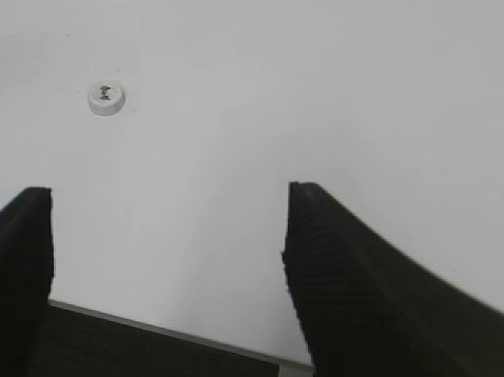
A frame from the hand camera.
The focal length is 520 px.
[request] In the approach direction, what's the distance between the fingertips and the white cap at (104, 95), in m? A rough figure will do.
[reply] 0.29 m
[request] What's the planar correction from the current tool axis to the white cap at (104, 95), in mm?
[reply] 49 mm to the left, then 86 mm down
